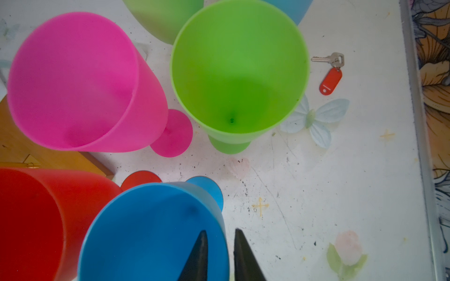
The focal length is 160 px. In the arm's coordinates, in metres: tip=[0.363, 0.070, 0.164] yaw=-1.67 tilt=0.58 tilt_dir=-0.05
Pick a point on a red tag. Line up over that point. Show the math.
Red tag: at (333, 77)
Going straight down, the gripper lands at: (221, 236)
Offset right in the picture ~ 0.177 m
Offset up in the picture ~ 0.175 m
Picture right, in the arm's axes = (cos(yaw), sin(yaw)) = (cos(-1.67), sin(-1.67)) = (-0.099, -0.995)
Picture up, in the arm's axes = (-sin(yaw), cos(yaw)) = (0.995, -0.099)
Move = offset right * picture right + offset up * picture up = 0.177 * (-0.099, -0.995) + 0.175 * (0.995, -0.099) = (0.157, -0.193) m
Goal = tip + move = (0.363, 0.070) + (0.157, -0.193) = (0.520, -0.123) m
Distance to move = sqrt(0.157**2 + (-0.193)**2) = 0.249 m
Lined up to begin with (within 0.02 m)? 0.249 >= 0.02, so no
